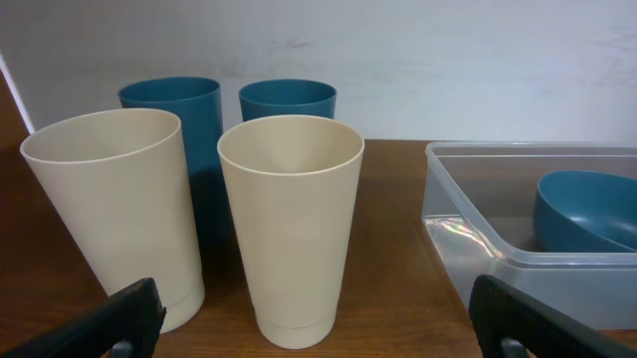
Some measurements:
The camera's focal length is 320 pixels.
[INFO] range to the blue bowl located at 584,215 from gripper tips: 43.4 centimeters
[INFO] depth at the container located at 483,174: 38.5 centimeters
[INFO] TCP correction for the blue cup located at 280,93: 4.0 centimeters to the left, then 0.6 centimeters up
